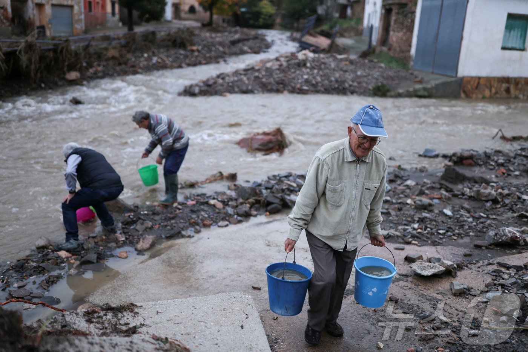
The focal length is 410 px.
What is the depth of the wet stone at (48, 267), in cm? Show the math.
Edges: (39, 264), (58, 270)
Physical size ≈ 21.6 cm
Size in pixels = sqrt((58 - 39)^2 + (270 - 264)^2) = 20 px
Distance = focal length * physical size / size in pixels = 410 * 21.6 / 20 = 442.8 cm
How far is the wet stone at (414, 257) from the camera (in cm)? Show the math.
Edges: (404, 258), (423, 257)
Physical size ≈ 19.5 cm
Size in pixels = sqrt((423 - 404)^2 + (258 - 257)^2) = 19 px
Distance = focal length * physical size / size in pixels = 410 * 19.5 / 19 = 420.8 cm
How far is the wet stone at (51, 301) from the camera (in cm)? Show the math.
Edges: (41, 297), (59, 303)
Physical size ≈ 18.0 cm
Size in pixels = sqrt((59 - 41)^2 + (303 - 297)^2) = 19 px
Distance = focal length * physical size / size in pixels = 410 * 18.0 / 19 = 388.4 cm
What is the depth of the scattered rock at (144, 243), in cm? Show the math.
Edges: (153, 235), (138, 251)
Physical size ≈ 27.3 cm
Size in pixels = sqrt((153 - 138)^2 + (251 - 235)^2) = 22 px
Distance = focal length * physical size / size in pixels = 410 * 27.3 / 22 = 508.8 cm
